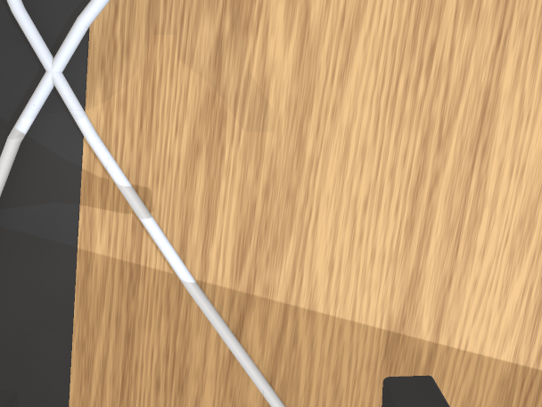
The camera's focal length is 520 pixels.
Getting the TCP in line with the point at <326, 197> takes 3.4 cm to the right and 1.6 cm up.
For alignment with the point at <299, 175>, the direction of travel is right.
The distance separating the point at <485, 12> from the fingertips is 13.9 cm.
Projected onto the approach axis, the distance from the fingertips to the point at <299, 175> comes to 8.4 cm.
For the arm to point straight at the point at <299, 175>, its up/down shift in the gripper's own frame is 2.3 cm up.
